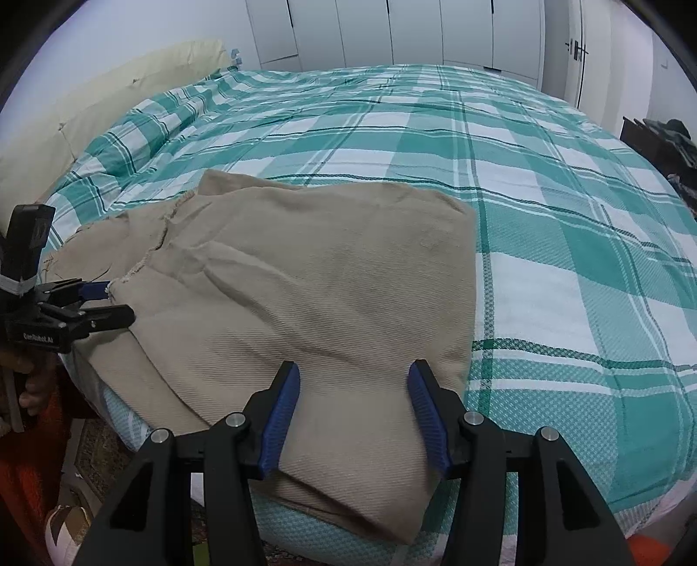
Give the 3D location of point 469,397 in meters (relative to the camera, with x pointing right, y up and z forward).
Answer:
(0.059, -0.050, 0.120)

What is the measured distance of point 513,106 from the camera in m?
0.450

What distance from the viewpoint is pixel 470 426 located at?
6.9cm

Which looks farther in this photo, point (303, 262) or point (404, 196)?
point (404, 196)

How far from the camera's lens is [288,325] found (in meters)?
0.132

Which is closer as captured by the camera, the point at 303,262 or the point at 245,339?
the point at 245,339

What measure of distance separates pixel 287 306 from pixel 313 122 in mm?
447

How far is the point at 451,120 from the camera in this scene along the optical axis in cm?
36.6

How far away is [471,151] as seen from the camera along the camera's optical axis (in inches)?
11.43

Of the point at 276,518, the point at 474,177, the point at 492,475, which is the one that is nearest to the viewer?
the point at 492,475

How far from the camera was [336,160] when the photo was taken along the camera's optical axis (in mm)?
302

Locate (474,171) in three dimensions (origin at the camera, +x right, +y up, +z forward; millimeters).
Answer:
(139, 146, 259)

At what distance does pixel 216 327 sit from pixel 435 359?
0.390 feet

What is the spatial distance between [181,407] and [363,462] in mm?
99

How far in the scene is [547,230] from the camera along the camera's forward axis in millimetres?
188

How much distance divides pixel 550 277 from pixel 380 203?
136mm

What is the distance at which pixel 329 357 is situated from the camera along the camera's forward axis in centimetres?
12.4

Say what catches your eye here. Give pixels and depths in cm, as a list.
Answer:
- teal-and-white checked cover (523, 182): 24.0 cm
